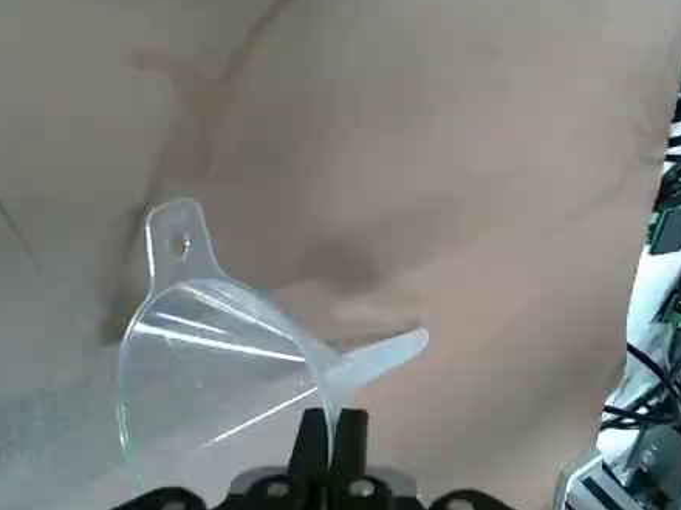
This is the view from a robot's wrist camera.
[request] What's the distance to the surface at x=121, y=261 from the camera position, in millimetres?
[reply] ~189 millimetres
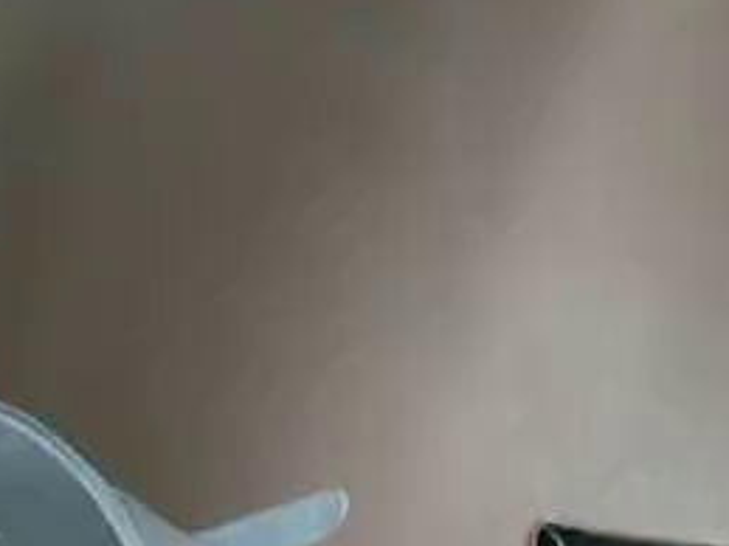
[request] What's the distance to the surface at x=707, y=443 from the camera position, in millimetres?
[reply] ~581 millimetres
